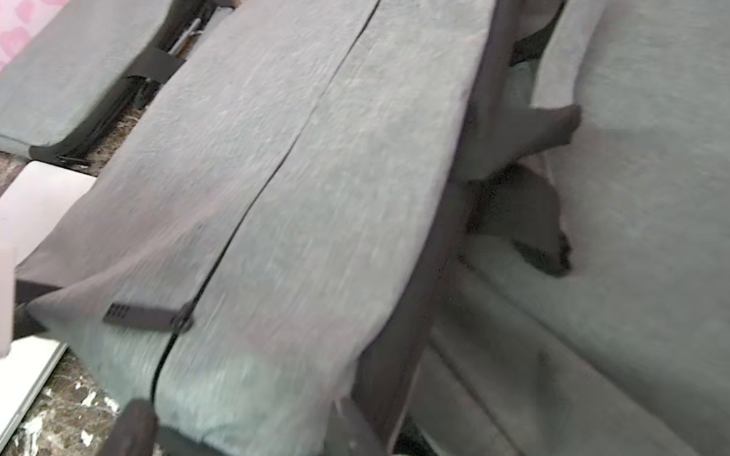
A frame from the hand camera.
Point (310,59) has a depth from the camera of 26.7 cm.
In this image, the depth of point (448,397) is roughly 21.8 cm.
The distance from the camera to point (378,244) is 16.1 cm.
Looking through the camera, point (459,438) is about 21.3 cm away.
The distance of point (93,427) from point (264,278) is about 22.7 cm.
